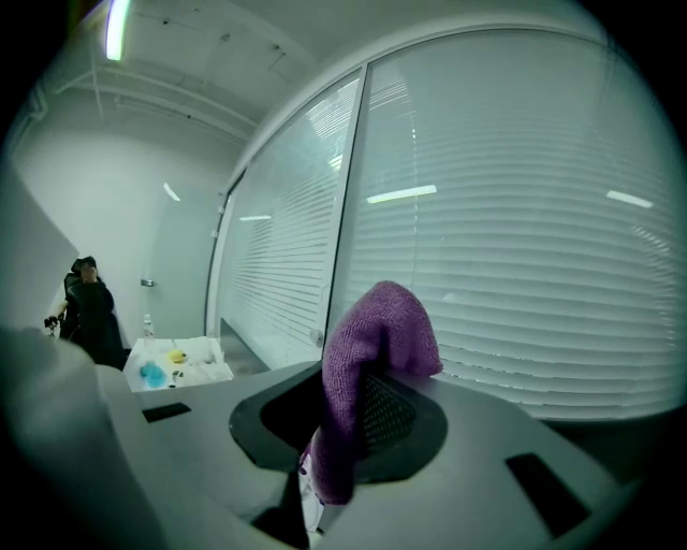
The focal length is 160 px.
The spot at <417, 281>: more than 4.6 inches from the lens or not? (yes/no) Yes.
In this image, which is closer: the spot at <408, 236> or the cloth at <371, 360>? The cloth at <371, 360>.
Which is further into the scene, the spot at <412, 330> or the spot at <215, 223>? The spot at <215, 223>.
Could you estimate how far the spot at <336, 365> is from the camera? 3.3 inches.
Say how far the cloth at <371, 360> is from the spot at <215, 223>. 96.5 inches.
Camera-to-spot at <252, 260> range? 26.7 inches.
